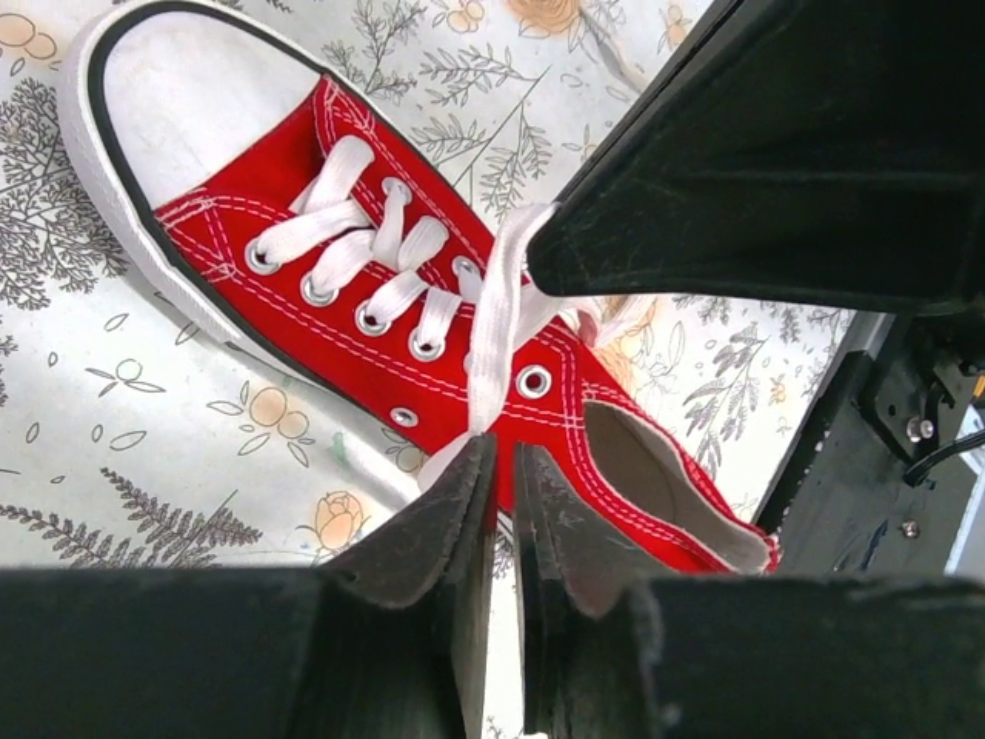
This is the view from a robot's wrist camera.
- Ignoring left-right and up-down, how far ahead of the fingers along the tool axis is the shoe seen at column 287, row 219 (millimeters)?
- 63 mm
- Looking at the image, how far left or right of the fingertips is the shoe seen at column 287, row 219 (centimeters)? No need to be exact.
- 6 cm left
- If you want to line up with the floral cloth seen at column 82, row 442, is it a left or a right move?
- Left
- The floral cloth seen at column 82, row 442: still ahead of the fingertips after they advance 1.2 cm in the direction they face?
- Yes
